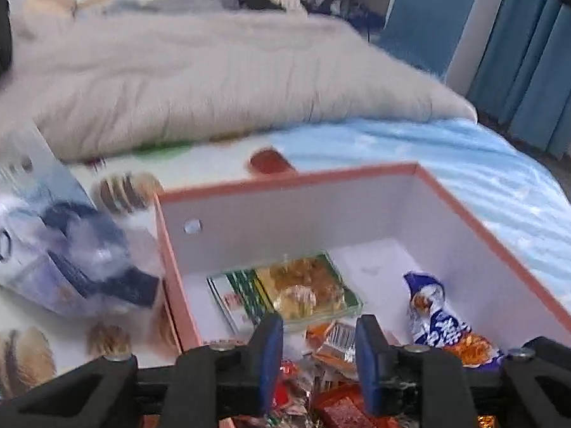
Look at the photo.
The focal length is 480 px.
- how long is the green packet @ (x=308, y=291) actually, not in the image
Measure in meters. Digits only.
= 0.141
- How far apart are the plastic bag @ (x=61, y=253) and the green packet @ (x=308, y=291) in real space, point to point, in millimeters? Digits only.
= 260
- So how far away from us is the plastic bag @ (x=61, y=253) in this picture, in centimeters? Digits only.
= 38.5
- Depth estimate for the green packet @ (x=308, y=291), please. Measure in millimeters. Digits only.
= 512
